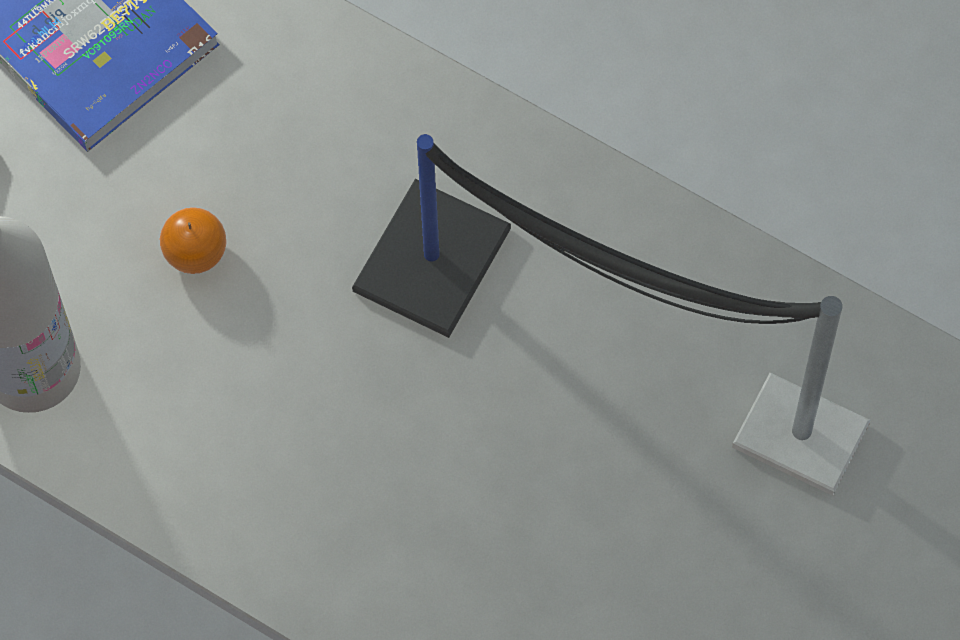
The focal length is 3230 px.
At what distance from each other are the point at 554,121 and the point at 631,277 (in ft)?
1.012

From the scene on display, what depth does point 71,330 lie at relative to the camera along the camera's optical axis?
2849 millimetres

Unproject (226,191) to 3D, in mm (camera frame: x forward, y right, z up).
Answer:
(2963, -233, 118)

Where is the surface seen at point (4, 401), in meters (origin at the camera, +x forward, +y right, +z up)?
(2.870, -0.423, -0.072)

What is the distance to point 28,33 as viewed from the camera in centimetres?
300.1

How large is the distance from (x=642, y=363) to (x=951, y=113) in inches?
36.41

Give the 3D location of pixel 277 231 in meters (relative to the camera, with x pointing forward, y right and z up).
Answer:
(2.947, -0.185, 0.081)

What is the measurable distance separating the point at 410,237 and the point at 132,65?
0.310m

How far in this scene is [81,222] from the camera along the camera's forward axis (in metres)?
2.952

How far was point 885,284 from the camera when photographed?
11.829 feet

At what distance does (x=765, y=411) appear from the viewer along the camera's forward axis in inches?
112.58

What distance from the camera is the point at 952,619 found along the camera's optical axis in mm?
2801

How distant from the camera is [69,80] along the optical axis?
9.783ft

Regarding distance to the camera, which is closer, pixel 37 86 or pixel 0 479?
pixel 37 86

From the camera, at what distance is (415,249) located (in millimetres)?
2922

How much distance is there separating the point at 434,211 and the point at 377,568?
316 mm

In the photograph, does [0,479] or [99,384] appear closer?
[99,384]

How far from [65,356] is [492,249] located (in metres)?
0.398

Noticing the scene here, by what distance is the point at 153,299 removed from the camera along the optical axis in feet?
9.589

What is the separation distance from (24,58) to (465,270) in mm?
460
